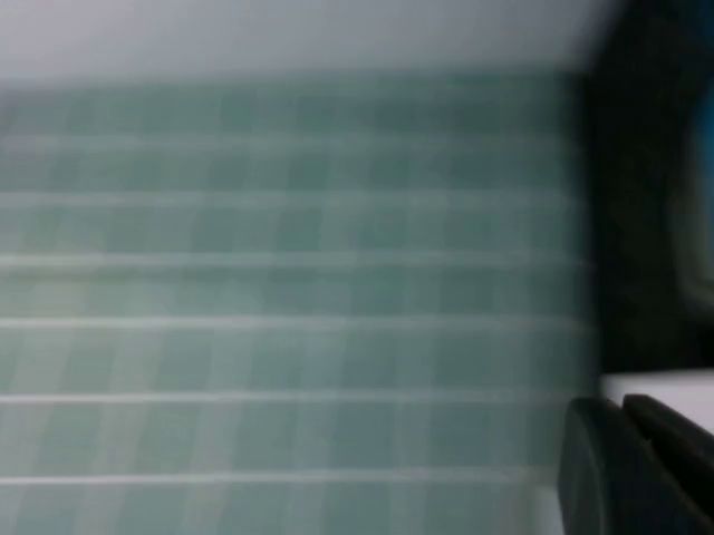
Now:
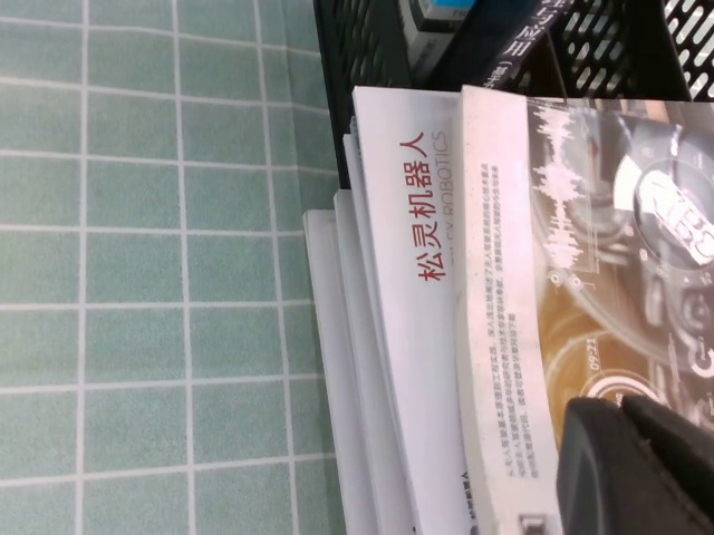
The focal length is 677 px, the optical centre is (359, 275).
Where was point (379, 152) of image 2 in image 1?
hidden
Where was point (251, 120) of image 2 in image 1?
[518, 348]
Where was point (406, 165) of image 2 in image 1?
out of view
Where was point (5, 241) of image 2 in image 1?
[283, 498]
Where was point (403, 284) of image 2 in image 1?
out of view
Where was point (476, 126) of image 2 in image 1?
out of view
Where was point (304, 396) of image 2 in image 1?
out of view
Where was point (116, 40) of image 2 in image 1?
[383, 273]
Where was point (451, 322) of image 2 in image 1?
out of view
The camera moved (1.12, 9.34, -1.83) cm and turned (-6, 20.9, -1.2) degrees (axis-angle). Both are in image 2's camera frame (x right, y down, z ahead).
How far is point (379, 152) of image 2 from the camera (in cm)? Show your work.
In image 1: hidden, so can't triangulate
Depth ~ 29.4 cm
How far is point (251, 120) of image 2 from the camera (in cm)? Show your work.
In image 1: (518, 348)
Lens distortion: small
With the camera's turn undone = (518, 348) rotated by (6, -20.9, 1.2) degrees = (266, 276)
Shift in y = 276 - 120 = 156 px
Pixels from centre = 276 - 275 = 1 px
Depth = (focal length * move down - pixels from centre * move ahead) / shift = (677 * 9.34 - 1 * (-1.83)) / 156 = (6323.18 - (-1.83)) / 156 = 6325.01 / 156 = 40.5 cm
